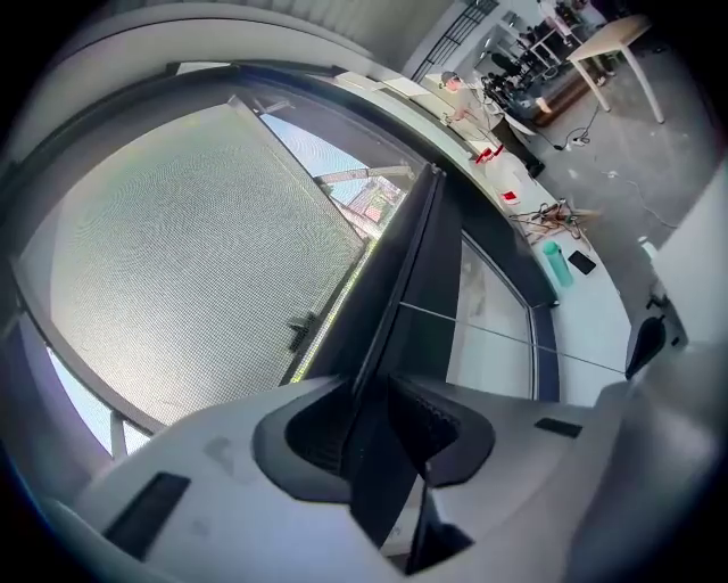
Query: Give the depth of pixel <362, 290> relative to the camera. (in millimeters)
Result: approx. 126 mm
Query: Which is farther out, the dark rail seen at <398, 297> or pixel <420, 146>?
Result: pixel <420, 146>
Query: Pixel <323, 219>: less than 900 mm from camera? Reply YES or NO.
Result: YES
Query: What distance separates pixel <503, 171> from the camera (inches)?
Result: approx. 28.9 in
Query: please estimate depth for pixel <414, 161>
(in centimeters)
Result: approx. 36.0 cm
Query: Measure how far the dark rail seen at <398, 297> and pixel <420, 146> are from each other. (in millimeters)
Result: approx. 419 mm
